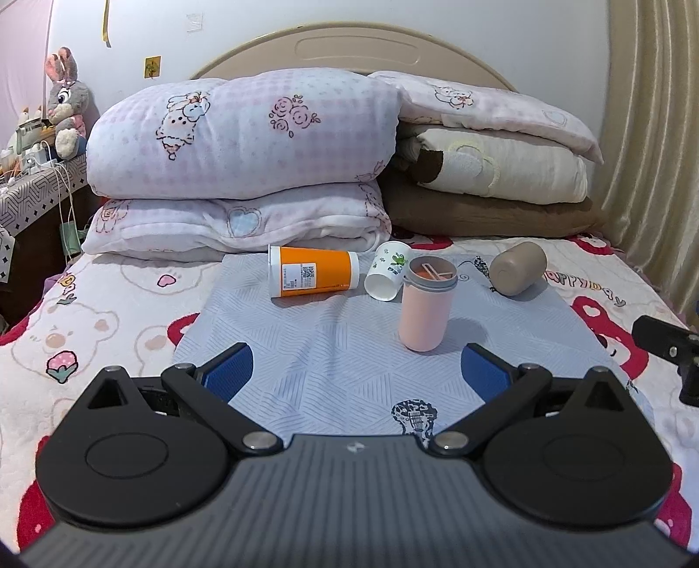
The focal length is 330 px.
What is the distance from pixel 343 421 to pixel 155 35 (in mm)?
1425

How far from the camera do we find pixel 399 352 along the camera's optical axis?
419 mm

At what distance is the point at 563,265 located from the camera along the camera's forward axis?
0.68 meters

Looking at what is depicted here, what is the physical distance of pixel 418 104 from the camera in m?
0.63

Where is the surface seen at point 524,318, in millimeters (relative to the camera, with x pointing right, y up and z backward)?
(281, -82, -479)

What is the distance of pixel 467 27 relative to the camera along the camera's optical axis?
0.89 metres

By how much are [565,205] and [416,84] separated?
20.16 inches

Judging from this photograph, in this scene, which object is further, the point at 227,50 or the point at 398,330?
the point at 227,50

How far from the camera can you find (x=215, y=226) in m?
0.59

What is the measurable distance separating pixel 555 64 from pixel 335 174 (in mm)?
1132

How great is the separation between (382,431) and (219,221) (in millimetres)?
483

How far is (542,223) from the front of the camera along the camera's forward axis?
29.41 inches

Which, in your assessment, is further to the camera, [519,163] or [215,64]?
[215,64]

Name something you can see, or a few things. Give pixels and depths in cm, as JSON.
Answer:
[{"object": "brown cup", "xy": [517, 268], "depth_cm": 49.5}, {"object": "small white cup", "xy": [389, 271], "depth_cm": 49.4}, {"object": "orange cup", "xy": [312, 278], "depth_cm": 48.4}, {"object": "pale blue cloth", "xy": [331, 345], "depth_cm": 41.9}]

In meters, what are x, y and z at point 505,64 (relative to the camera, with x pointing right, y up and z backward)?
(0.577, 0.774, -0.955)

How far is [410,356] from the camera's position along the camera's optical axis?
414 mm

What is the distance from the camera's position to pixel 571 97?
3.300ft

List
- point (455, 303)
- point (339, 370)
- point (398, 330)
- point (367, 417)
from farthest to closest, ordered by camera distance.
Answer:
1. point (455, 303)
2. point (398, 330)
3. point (339, 370)
4. point (367, 417)
